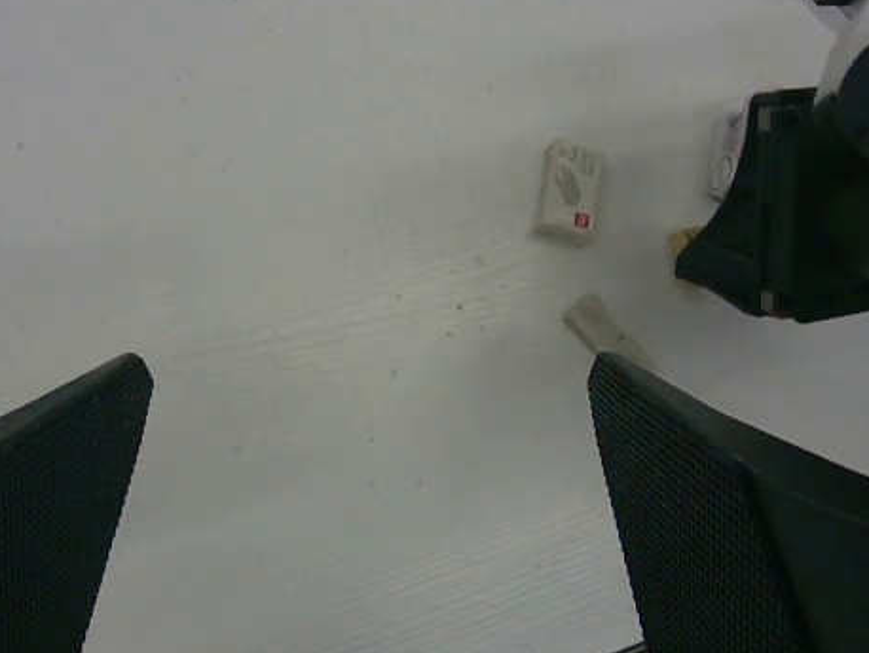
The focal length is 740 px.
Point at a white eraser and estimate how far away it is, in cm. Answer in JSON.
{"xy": [572, 166], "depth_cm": 41.2}
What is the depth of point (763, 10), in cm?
48.6
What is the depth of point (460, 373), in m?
0.386
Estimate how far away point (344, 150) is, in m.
0.406
